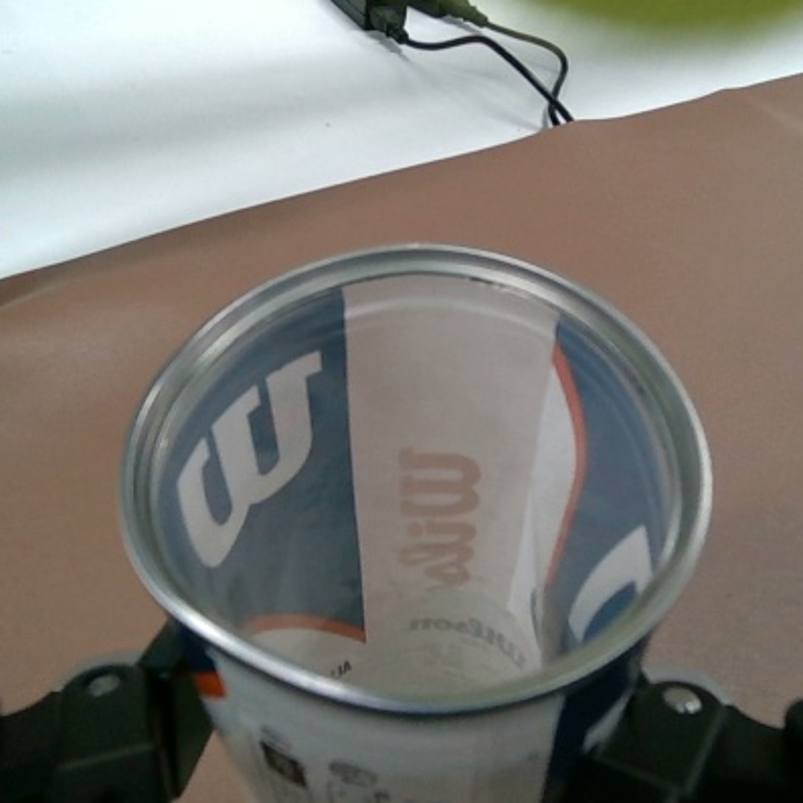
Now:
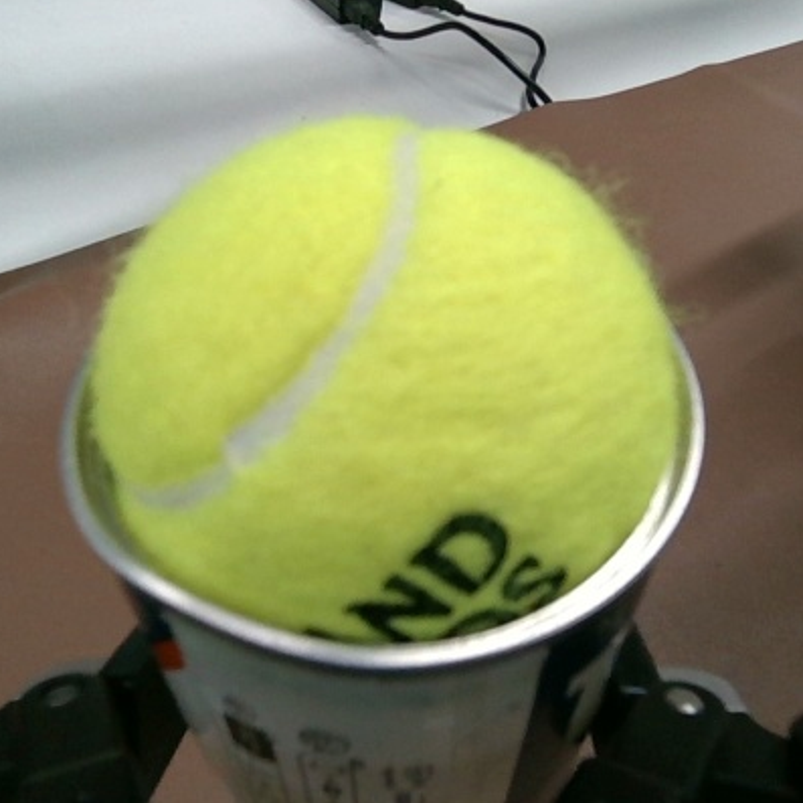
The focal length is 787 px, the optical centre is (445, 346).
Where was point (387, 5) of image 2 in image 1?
[412, 13]
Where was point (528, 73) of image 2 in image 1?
[550, 90]
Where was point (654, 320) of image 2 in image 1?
moved
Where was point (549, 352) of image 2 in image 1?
moved
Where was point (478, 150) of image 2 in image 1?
moved
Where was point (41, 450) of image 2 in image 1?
[70, 454]
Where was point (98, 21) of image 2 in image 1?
[125, 16]
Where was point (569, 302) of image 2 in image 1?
moved
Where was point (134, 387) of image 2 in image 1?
moved
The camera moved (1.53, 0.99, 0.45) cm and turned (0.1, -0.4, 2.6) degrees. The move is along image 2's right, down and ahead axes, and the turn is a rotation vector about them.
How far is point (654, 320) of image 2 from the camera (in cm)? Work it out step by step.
Match in image 1: it moved, so can't triangulate
Depth by eye ≈ 8.9 cm
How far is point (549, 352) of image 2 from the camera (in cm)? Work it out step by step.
Match in image 1: it moved, so can't triangulate
Depth by eye ≈ 7.7 cm
